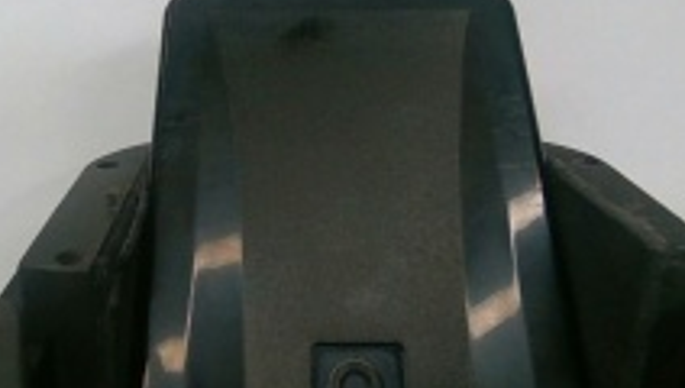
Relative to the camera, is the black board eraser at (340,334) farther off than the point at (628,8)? no
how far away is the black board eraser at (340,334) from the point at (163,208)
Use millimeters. about 26 mm
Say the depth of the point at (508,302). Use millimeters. about 81 mm
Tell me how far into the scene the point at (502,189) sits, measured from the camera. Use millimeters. about 88 mm
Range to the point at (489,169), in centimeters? about 8.9 cm
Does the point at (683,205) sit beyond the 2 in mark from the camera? yes
